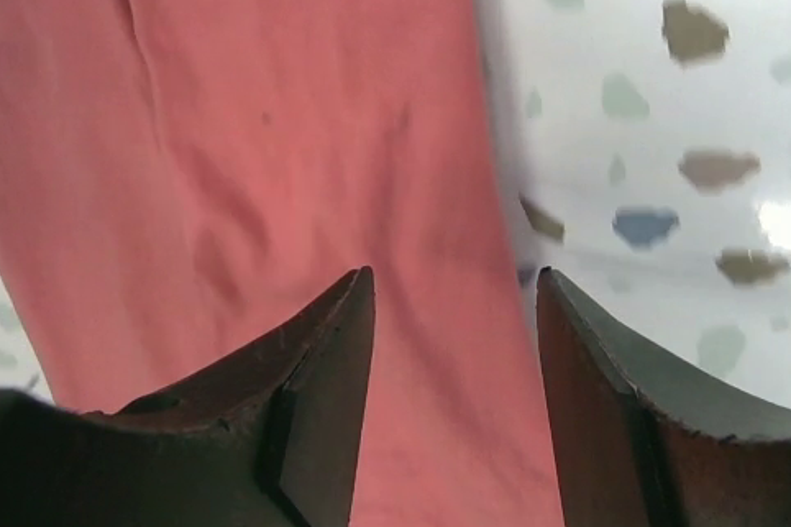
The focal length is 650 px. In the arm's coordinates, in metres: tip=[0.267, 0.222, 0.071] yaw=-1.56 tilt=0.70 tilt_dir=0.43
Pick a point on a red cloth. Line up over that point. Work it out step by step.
Red cloth: at (204, 89)
Where the gripper would land: (518, 219)
Error right in the image ≈ -0.115 m
Error up in the image ≈ 0.039 m
Image right, in the arm's axes = (cos(yaw), sin(yaw)) = (cos(-1.56), sin(-1.56)) = (0.011, -1.000)
Image up, in the arm's axes = (-sin(yaw), cos(yaw)) = (1.000, 0.011)
Move = error right × image right + error up × image up = -0.115 × (0.011, -1.000) + 0.039 × (1.000, 0.011) = (0.038, 0.115) m
Target = tip + move = (0.267, 0.222) + (0.038, 0.115) = (0.305, 0.337) m
Distance to move = √(0.038² + 0.115²) = 0.121 m
Lined up before the move (within 0.02 m)? 0.121 ≥ 0.02, so no
